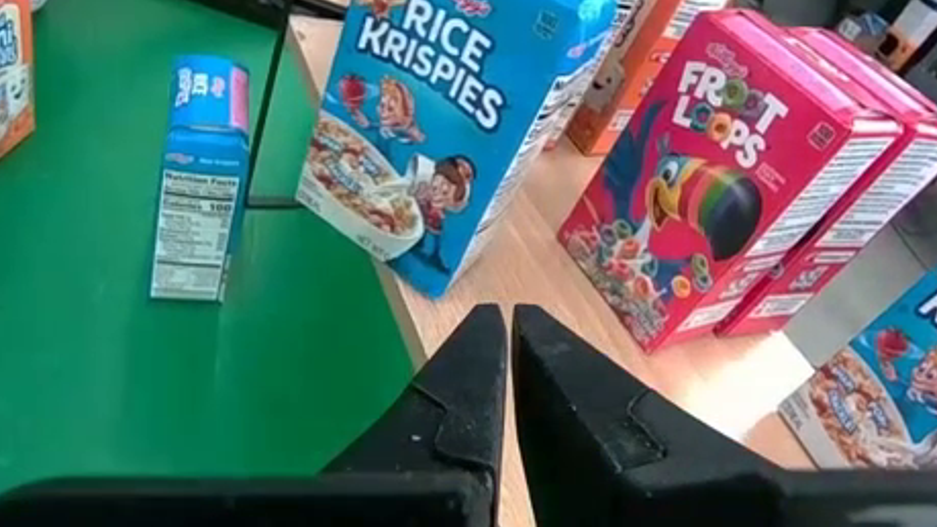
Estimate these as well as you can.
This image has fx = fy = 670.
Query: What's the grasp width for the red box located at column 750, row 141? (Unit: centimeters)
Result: Approx. 7.8 centimeters.
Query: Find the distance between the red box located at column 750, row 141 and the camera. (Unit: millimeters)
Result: Approx. 234 millimeters.
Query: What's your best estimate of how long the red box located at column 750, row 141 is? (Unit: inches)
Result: Approx. 4.7 inches.
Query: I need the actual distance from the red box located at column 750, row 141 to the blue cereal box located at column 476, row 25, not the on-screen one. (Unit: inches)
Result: Approx. 4.2 inches.
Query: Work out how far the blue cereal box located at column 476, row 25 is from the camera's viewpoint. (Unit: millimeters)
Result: Approx. 200 millimeters.
